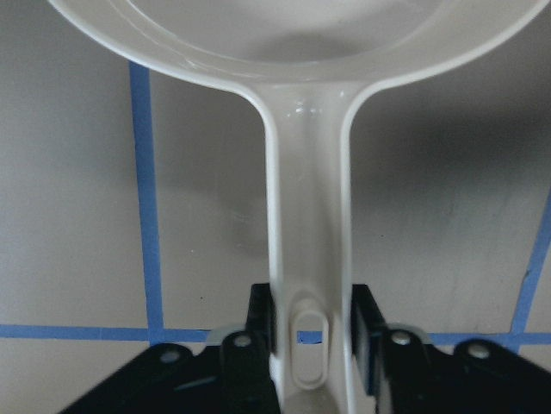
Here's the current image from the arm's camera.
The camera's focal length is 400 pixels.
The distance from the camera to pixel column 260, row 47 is 20 cm.
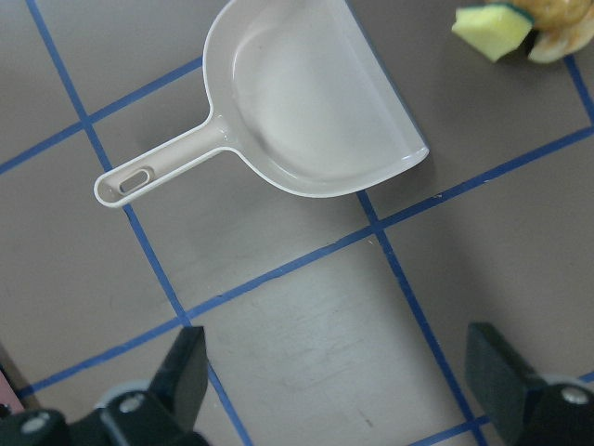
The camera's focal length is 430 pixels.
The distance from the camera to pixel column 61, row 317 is 50 cm.
